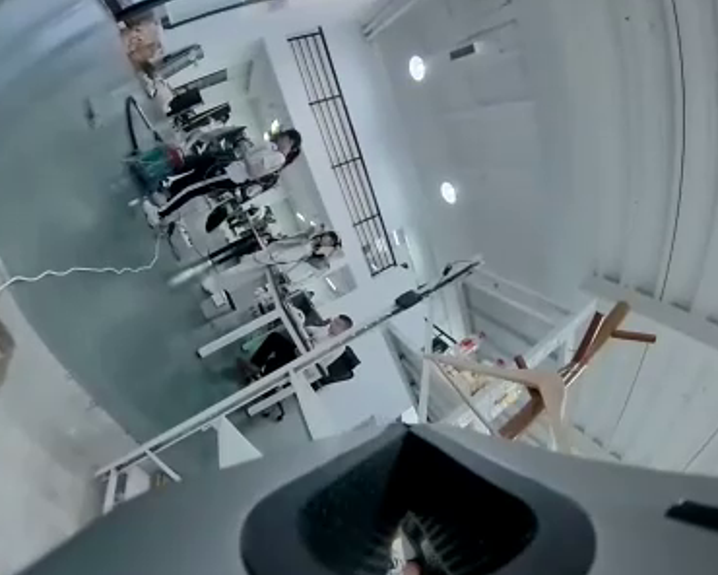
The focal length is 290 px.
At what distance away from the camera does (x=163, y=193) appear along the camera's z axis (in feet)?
8.609

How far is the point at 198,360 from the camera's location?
2.181 m

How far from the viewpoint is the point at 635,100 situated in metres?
0.902

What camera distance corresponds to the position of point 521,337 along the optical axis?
110.0cm

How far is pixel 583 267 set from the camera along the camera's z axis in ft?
5.659

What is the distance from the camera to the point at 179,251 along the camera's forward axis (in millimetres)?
2808

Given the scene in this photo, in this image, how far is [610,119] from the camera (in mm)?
1080

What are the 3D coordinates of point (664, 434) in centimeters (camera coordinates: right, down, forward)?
(241.0, 122.3, 144.6)

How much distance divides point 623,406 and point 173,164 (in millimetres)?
4600

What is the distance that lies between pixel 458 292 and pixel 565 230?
1.136 m

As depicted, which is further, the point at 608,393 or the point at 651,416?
the point at 608,393

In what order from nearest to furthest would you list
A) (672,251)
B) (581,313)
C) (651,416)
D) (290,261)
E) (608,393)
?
(581,313), (672,251), (651,416), (608,393), (290,261)

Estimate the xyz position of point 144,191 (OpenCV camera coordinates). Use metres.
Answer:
(-2.064, -0.895, 2.474)

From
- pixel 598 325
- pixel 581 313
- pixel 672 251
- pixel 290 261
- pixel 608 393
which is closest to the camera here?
pixel 598 325

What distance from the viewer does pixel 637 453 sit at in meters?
1.782

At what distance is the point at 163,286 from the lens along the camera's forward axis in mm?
2145

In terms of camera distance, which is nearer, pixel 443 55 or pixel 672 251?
pixel 672 251

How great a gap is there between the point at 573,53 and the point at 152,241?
3.211 m

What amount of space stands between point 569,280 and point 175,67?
6133mm

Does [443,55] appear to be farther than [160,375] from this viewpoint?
Yes

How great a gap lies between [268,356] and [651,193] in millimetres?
3465

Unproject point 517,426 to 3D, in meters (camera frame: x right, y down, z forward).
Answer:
(0.246, 0.225, 0.397)

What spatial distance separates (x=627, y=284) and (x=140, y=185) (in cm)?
404.7
